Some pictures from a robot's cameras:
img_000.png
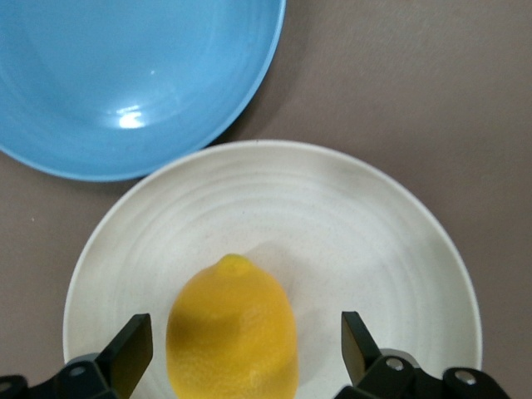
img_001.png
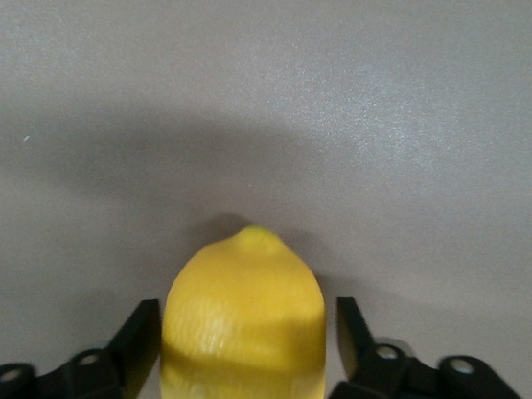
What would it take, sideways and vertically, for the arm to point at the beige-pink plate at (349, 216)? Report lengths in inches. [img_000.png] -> 2.1 inches to the right, 2.0 inches up
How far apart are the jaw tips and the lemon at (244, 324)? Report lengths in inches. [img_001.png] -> 1.8 inches
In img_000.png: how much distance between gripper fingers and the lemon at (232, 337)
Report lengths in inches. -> 1.1 inches
